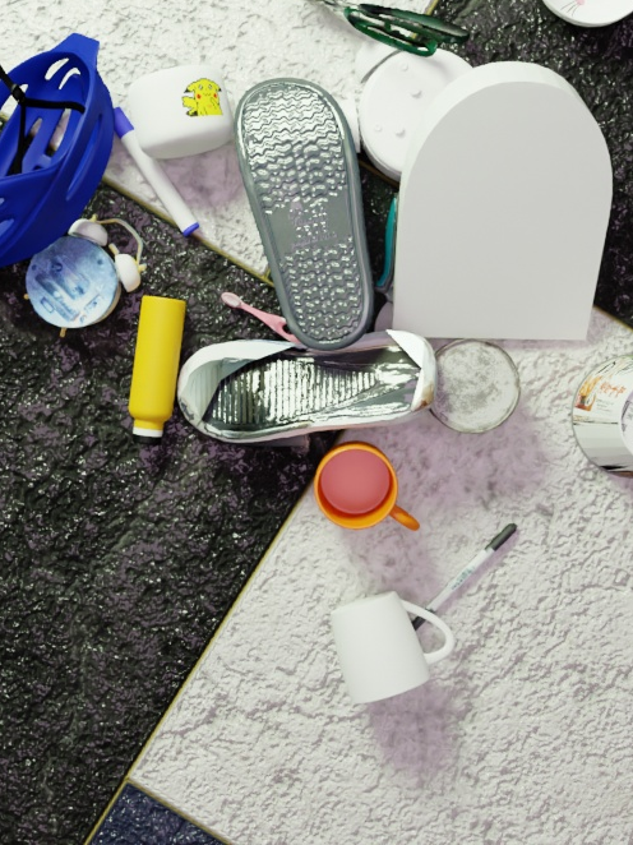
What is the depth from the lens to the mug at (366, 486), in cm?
112.1
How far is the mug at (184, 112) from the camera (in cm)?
112.9
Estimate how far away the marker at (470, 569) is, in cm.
116.3
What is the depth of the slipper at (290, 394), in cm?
112.9
